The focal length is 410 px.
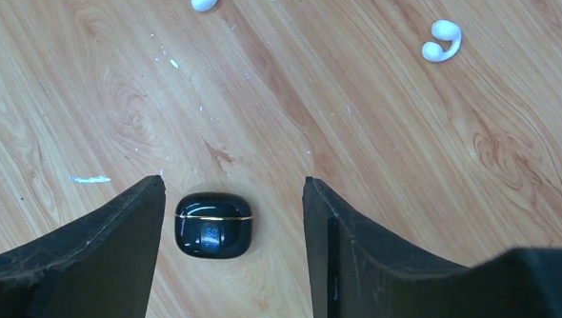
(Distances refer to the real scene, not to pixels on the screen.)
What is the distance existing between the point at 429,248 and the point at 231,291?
5.54 inches

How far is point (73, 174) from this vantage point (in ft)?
0.962

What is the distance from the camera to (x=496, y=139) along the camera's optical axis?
289 mm

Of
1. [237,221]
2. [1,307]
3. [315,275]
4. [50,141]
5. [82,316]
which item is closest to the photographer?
[1,307]

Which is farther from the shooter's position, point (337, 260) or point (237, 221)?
point (237, 221)

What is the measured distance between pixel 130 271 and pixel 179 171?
189 mm

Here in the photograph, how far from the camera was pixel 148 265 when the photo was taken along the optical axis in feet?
0.414

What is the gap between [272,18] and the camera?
0.286 m

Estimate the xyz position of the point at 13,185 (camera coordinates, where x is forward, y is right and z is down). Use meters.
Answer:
(0.294, -0.204, 0.020)

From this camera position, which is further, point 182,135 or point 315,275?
point 182,135

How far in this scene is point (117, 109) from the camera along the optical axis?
0.954ft

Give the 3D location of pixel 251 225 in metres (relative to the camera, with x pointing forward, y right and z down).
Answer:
(0.280, -0.021, 0.045)

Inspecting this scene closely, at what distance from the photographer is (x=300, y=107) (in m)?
0.289

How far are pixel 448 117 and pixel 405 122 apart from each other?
29 mm

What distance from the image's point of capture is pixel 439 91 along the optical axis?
0.287m

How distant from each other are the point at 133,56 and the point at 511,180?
278 mm

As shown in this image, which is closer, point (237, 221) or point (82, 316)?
point (82, 316)

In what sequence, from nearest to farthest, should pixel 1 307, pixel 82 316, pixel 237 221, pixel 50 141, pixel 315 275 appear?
pixel 1 307 < pixel 82 316 < pixel 315 275 < pixel 237 221 < pixel 50 141

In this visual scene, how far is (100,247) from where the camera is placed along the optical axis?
8.6 centimetres

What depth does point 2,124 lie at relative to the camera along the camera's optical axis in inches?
11.51

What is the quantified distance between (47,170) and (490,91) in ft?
1.057

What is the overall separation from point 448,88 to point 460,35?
37 mm

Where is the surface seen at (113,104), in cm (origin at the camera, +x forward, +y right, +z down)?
(29.1, -12.4, -4.0)
